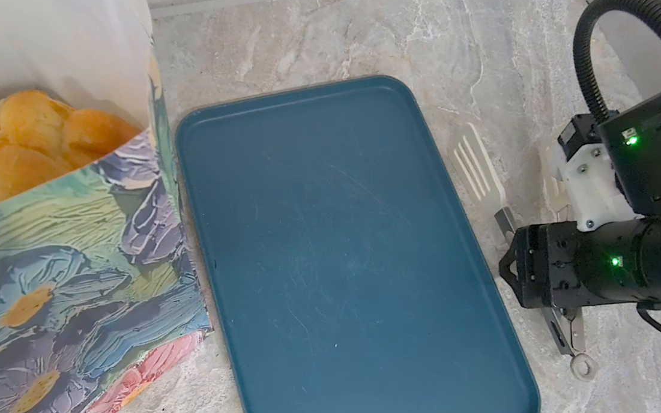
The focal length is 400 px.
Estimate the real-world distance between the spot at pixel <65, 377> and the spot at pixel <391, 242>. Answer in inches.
Approximately 11.9 in
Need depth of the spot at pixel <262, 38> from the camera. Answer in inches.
Approximately 19.7 in
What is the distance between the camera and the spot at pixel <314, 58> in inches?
Approximately 19.8 in
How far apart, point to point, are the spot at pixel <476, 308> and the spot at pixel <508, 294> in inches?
Approximately 1.8 in
